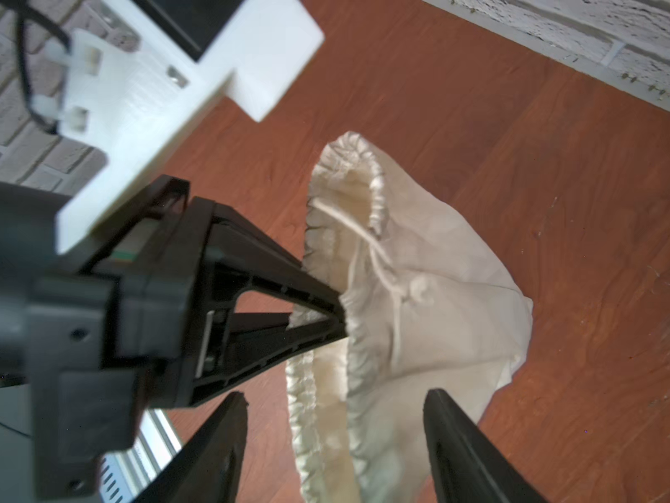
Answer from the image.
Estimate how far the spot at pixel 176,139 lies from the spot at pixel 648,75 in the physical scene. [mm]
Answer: 546 mm.
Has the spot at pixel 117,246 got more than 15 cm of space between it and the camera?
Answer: No.
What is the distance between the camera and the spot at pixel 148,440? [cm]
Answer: 39.9 cm.
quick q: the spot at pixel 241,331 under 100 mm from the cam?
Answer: No.
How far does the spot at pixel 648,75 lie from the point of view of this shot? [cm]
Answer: 34.8 cm.
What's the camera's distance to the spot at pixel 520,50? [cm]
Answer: 39.5 cm.
